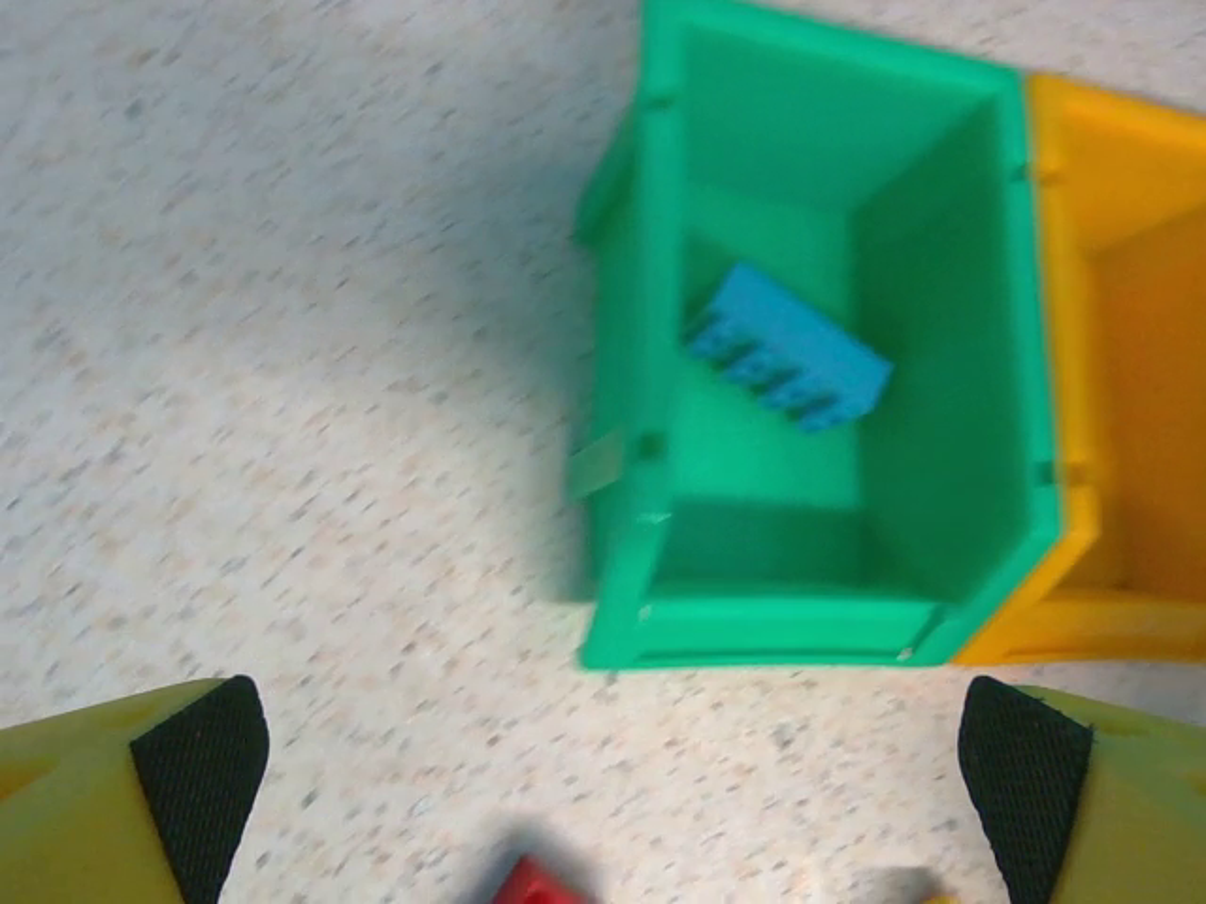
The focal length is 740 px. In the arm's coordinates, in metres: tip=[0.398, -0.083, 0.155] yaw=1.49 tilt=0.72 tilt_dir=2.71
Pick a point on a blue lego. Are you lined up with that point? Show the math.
Blue lego: at (781, 349)
Where the gripper would land if lowered straight down: (482, 647)
Offset right in the picture ≈ 0.088 m
Offset up in the picture ≈ 0.092 m
Picture right, in the arm's axes = (cos(yaw), sin(yaw)) = (cos(1.49), sin(1.49)) = (0.081, 0.997)
Picture up, in the arm's axes = (-sin(yaw), cos(yaw)) = (-0.997, 0.081)
Move = offset right * picture right + offset up * picture up = 0.088 * (0.081, 0.997) + 0.092 * (-0.997, 0.081) = (-0.085, 0.095) m
New position = tip + move = (0.398, -0.083) + (-0.085, 0.095) = (0.313, 0.012) m
Distance to move = sqrt((-0.085)^2 + 0.095^2) = 0.127 m
Lined up (within 0.02 m)? 0.127 >= 0.02, so no
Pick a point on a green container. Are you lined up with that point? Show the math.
Green container: at (848, 161)
Where the gripper would land if lowered straight down: (482, 647)
Offset right in the picture ≈ 0.113 m
Offset up in the picture ≈ 0.161 m
Picture right, in the arm's axes = (cos(yaw), sin(yaw)) = (cos(1.49), sin(1.49)) = (0.081, 0.997)
Picture up, in the arm's axes = (-sin(yaw), cos(yaw)) = (-0.997, 0.081)
Move = offset right * picture right + offset up * picture up = 0.113 * (0.081, 0.997) + 0.161 * (-0.997, 0.081) = (-0.151, 0.126) m
New position = tip + move = (0.398, -0.083) + (-0.151, 0.126) = (0.247, 0.043) m
Distance to move = sqrt((-0.151)^2 + 0.126^2) = 0.197 m
Lined up (within 0.02 m)? 0.197 >= 0.02, so no
